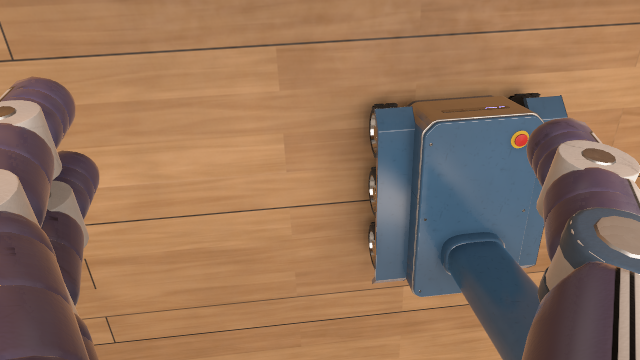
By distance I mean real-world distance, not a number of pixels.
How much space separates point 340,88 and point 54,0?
77.3cm

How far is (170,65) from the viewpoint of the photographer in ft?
3.832

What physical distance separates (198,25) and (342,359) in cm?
138.1

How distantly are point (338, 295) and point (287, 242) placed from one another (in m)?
0.314

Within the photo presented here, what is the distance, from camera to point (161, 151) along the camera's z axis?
127.6 cm

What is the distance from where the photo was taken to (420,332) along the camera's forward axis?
5.693 feet

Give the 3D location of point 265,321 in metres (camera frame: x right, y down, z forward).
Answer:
(-0.208, 0.541, 1.622)

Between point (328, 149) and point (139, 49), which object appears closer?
point (139, 49)

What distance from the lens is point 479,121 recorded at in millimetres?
1050

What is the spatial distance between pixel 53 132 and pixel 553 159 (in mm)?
127

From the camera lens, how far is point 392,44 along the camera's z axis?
1205 millimetres

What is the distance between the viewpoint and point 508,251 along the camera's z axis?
1236 millimetres

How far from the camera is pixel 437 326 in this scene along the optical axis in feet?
5.675

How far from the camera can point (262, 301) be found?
1.576m

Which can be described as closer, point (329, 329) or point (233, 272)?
point (233, 272)

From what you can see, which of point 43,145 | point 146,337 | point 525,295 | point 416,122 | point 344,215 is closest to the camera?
point 43,145

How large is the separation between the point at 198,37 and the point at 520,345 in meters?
1.065

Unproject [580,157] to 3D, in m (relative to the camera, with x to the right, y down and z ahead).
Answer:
(0.065, -0.006, 0.105)

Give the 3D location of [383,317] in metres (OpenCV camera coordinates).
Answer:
(0.251, 0.543, 1.676)

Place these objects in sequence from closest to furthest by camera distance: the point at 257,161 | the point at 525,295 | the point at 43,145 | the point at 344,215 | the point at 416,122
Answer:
the point at 43,145, the point at 525,295, the point at 416,122, the point at 257,161, the point at 344,215

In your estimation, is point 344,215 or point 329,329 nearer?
point 344,215

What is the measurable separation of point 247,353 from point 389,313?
586 millimetres

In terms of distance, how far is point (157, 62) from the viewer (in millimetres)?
1161
